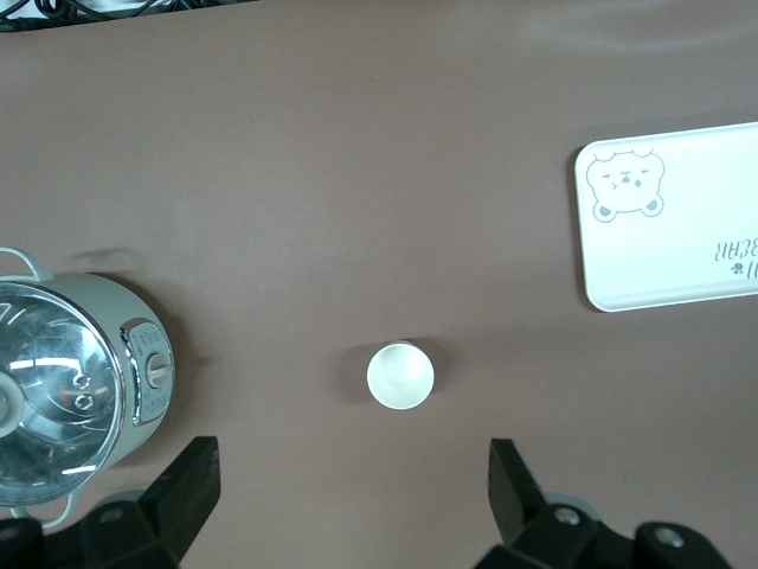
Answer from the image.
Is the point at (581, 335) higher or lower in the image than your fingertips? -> higher
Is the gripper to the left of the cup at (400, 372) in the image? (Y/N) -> Y
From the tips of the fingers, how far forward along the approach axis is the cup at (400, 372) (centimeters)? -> 41.2
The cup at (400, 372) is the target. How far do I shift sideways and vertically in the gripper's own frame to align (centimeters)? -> right 3.2; down 7.9
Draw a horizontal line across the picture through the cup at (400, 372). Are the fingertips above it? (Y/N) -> N
